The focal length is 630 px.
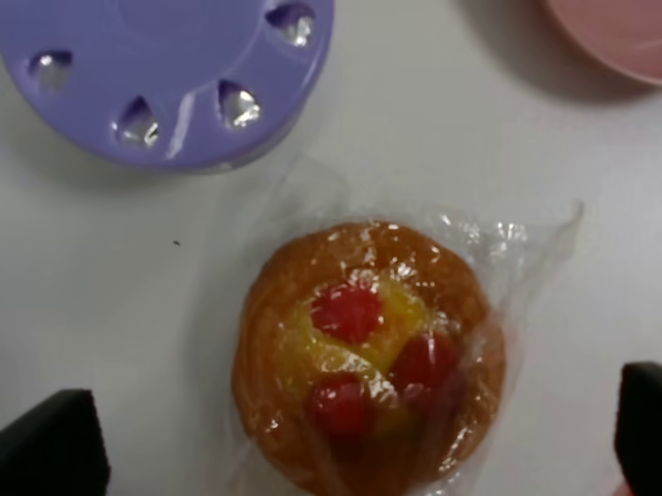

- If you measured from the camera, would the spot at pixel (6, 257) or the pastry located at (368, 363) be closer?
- the pastry located at (368, 363)
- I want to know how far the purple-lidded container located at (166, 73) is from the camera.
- around 5.5 inches
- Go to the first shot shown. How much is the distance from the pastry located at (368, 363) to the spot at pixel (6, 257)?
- around 4.3 inches
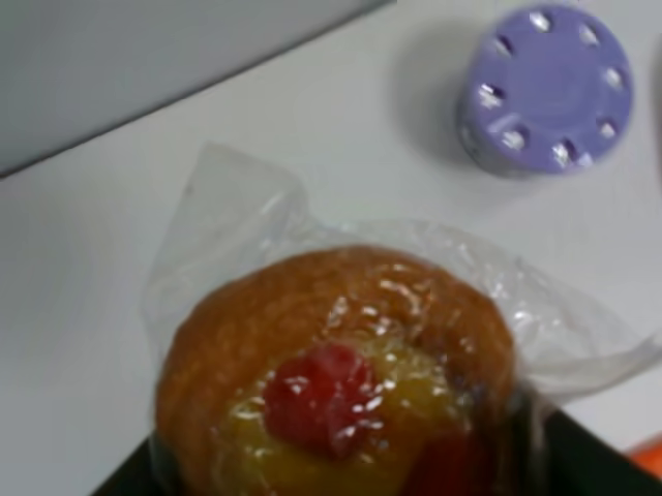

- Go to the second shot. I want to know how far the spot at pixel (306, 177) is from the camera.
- around 10.7 inches
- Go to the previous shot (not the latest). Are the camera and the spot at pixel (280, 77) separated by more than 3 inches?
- yes
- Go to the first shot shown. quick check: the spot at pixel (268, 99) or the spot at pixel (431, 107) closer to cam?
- the spot at pixel (268, 99)
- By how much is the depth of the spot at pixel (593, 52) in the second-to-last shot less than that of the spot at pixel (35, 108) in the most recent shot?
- 3.0 inches
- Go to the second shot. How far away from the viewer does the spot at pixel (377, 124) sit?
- around 10.9 inches
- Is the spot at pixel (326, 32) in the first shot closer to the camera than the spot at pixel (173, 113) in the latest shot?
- yes
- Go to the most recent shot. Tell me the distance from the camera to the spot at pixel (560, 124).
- around 8.2 inches
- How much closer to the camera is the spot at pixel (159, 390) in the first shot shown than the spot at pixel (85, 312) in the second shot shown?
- 2.9 inches
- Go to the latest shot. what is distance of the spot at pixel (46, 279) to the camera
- around 10.2 inches
